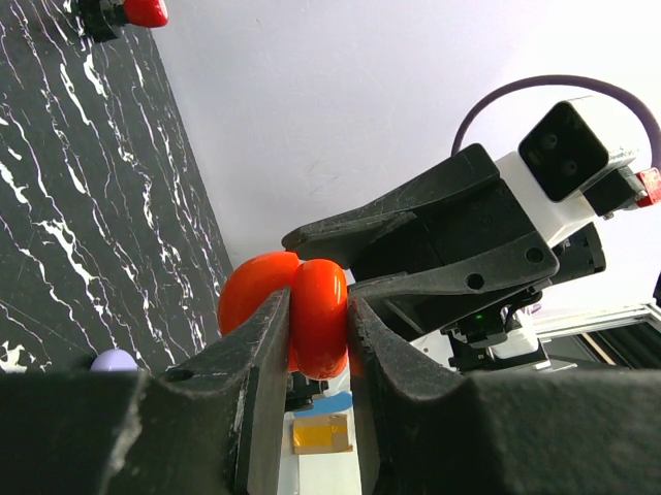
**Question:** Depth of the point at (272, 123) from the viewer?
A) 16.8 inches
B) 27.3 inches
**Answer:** B

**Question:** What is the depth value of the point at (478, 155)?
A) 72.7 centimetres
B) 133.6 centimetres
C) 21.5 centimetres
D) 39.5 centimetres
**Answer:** C

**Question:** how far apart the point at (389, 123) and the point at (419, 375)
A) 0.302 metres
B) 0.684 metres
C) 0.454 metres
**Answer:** B

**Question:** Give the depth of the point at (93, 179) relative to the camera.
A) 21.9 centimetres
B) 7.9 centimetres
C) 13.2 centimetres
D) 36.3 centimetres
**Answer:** D

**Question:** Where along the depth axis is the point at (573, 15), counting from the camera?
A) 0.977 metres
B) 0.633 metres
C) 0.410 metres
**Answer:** B

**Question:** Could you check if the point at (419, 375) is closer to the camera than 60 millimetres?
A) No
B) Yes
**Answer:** A

